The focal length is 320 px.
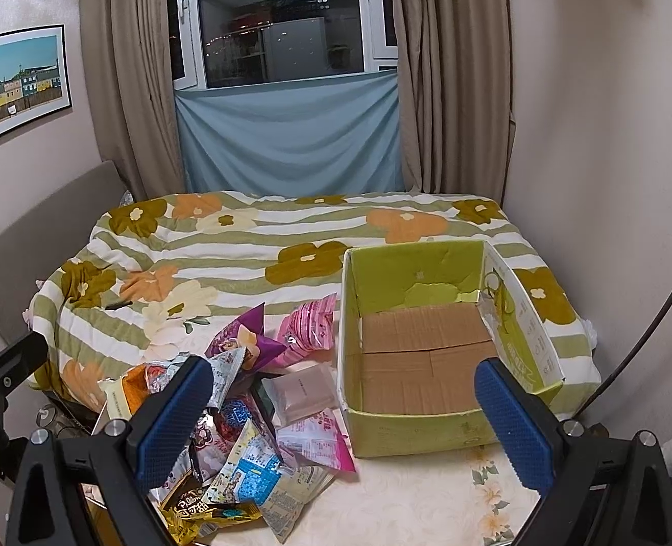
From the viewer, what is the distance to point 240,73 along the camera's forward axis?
1386 millimetres

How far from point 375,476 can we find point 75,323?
1041 millimetres

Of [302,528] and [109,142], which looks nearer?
[302,528]

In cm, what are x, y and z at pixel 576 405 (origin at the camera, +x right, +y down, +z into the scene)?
(57.4, 32.0, 53.9)

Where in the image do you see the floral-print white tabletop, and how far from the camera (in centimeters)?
(392, 511), 28.2 centimeters

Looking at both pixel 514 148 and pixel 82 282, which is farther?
pixel 514 148

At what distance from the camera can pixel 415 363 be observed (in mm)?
458

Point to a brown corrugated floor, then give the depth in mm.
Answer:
(423,357), 463 mm

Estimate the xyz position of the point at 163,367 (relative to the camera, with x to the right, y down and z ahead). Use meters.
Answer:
(-0.272, 0.148, 0.425)

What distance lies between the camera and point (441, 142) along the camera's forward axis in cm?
138.0

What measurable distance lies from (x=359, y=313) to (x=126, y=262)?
1032mm

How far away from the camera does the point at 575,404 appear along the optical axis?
54.0 centimetres

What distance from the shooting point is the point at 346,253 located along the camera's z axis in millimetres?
508

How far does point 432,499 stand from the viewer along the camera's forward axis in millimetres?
287

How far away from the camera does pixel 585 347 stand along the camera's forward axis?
60.0cm

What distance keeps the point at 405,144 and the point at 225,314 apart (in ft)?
3.73

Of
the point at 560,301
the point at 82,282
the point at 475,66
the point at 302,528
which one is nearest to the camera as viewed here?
the point at 302,528

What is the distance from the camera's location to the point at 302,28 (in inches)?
49.54

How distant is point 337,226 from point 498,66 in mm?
1109
